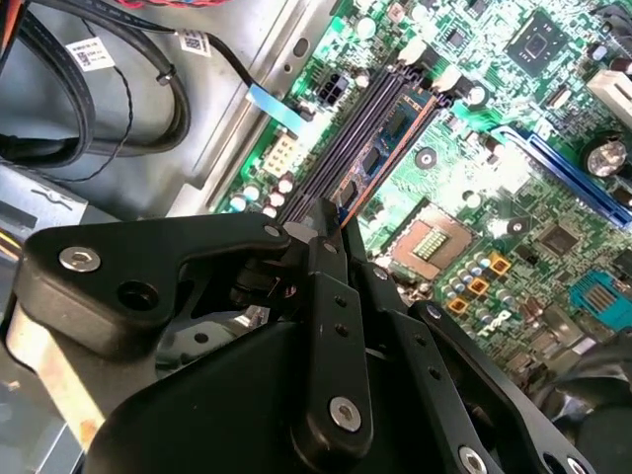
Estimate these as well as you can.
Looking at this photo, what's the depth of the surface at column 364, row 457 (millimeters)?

63 millimeters

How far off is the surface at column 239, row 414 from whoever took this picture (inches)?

2.4 inches

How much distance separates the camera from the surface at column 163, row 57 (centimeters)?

18.1 centimeters

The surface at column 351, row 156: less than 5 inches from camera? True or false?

false

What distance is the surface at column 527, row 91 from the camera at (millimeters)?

197 millimeters

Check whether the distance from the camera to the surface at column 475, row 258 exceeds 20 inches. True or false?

false

